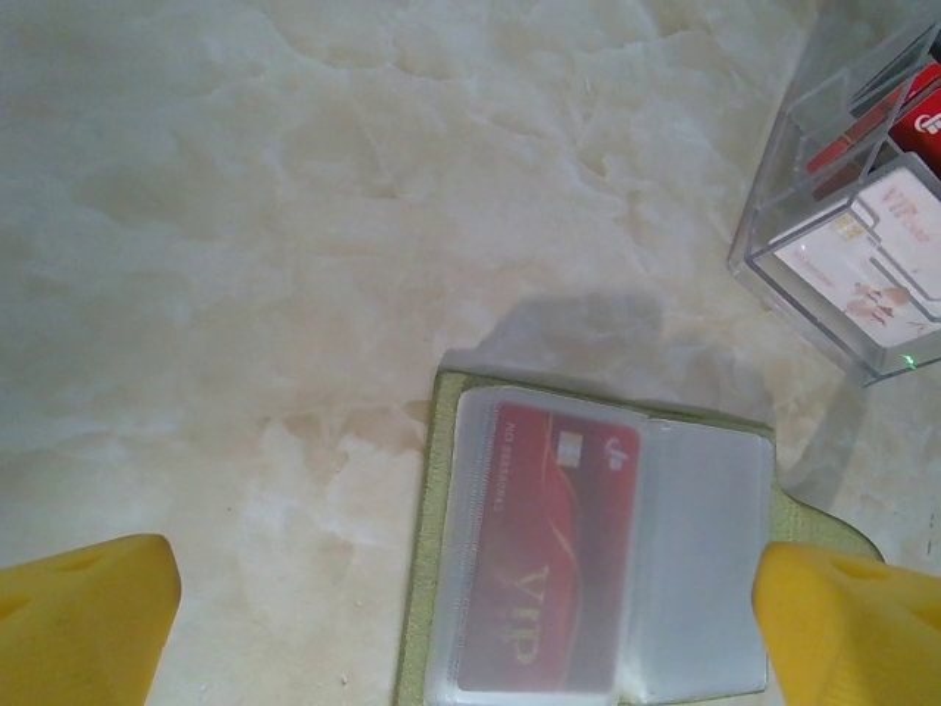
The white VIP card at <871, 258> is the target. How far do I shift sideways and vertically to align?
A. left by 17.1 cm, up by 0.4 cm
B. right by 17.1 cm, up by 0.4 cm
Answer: B
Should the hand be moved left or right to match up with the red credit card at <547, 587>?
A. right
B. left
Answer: A
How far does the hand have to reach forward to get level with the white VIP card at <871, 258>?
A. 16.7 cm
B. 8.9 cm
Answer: A
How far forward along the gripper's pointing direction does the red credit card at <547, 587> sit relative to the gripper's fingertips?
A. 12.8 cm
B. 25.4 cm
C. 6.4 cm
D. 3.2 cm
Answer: C
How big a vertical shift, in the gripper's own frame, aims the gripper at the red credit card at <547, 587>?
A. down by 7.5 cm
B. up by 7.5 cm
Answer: A
